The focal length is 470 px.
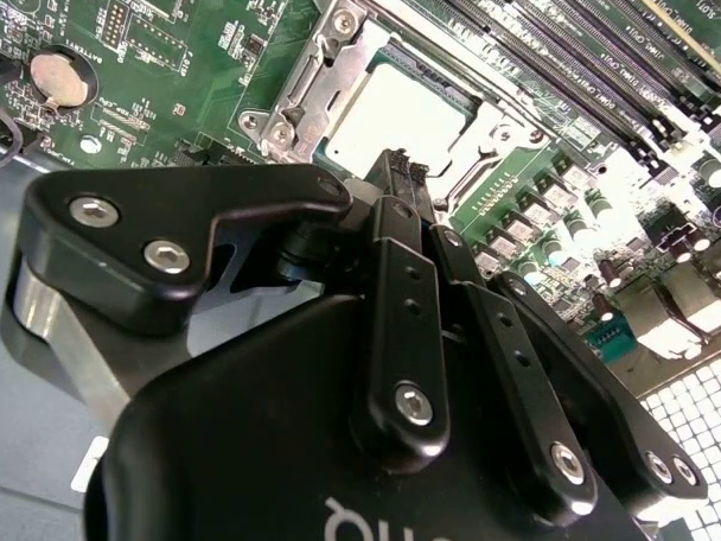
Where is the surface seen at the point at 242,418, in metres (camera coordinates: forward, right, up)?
(0.063, -0.016, -0.020)

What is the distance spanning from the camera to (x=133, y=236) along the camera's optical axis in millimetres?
75

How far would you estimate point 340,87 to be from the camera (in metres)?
0.165

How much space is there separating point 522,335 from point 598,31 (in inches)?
4.52

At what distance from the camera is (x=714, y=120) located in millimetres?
155

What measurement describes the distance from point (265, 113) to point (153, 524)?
6.22 inches

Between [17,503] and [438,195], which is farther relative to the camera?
[438,195]

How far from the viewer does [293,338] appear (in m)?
0.079

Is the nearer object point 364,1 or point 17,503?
point 17,503

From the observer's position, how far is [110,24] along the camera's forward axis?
16.3 cm

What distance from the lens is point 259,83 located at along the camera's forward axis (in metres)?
0.174

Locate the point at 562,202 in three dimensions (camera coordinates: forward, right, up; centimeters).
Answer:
(19.1, 8.3, 2.8)

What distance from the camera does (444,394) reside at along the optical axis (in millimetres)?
74

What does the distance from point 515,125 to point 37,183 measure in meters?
0.153

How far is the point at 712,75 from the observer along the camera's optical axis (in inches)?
5.93

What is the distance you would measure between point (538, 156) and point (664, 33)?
5.5 centimetres

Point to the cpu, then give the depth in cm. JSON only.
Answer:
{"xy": [393, 119], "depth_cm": 17.2}

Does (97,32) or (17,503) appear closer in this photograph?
(17,503)
